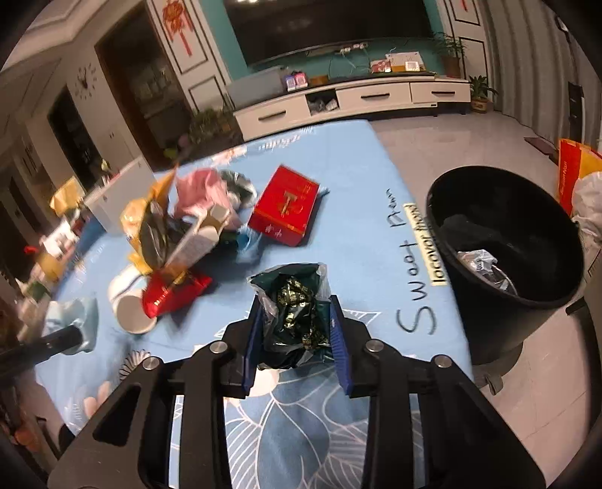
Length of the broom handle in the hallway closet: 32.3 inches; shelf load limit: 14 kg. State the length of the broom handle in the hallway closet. The broom handle is 32.3 inches long.
Could you estimate how far pixel <235, 100> is from the camera? Roughly is fine. 1.6 m
What's the camera depth reading for the TV cabinet at <377, 97>? Roughly is fine. 1.4 m
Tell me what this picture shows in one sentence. A gripper holds a dark, shiny wrapper over a table with a blue cloth and a pile of rubbish, with a black bin to the right and a TV on the wall behind.
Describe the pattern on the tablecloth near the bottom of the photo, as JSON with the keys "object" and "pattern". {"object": "tablecloth", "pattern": "white line drawings of leaves or petals on a blue background"}
Would you say the flat red box at <286, 206> is behind the dark green patterned wrapper at <296, 301>, depth-wise, from the camera's view? Yes or no? Yes
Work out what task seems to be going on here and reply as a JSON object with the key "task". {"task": "clearing rubbish off a table, probably into the black bin"}
Going by depth from the camera, is pixel <446, 124> the nearer one relative to pixel <320, 278>? Yes or no? No
